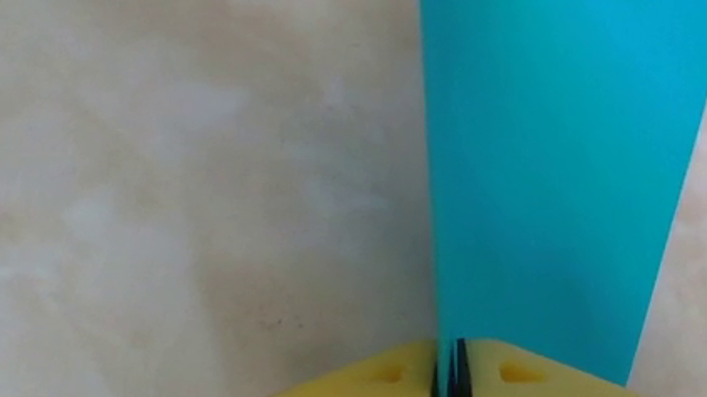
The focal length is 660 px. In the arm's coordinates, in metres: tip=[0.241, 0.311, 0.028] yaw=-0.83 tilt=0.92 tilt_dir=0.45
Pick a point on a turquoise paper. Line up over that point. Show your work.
Turquoise paper: at (572, 39)
Spot straight below the gripper: (409, 379)
Gap right in the image: about 0.029 m
Gap up in the image: about 0.064 m
Image right, in the arm's axes = (cos(yaw), sin(yaw)) = (cos(-0.83), sin(-0.83)) = (0.675, -0.738)
Image up, in the arm's axes = (-sin(yaw), cos(yaw)) = (0.738, 0.675)
Move = gap right * image right + gap up * image up = 0.029 * (0.675, -0.738) + 0.064 * (0.738, 0.675) = (0.067, 0.022) m
New position = tip + move = (0.241, 0.311) + (0.067, 0.022) = (0.308, 0.333) m
Length of the move = sqrt(0.067^2 + 0.022^2) = 0.071 m
Lined up already (within 0.02 m)? 0.071 >= 0.02, so no
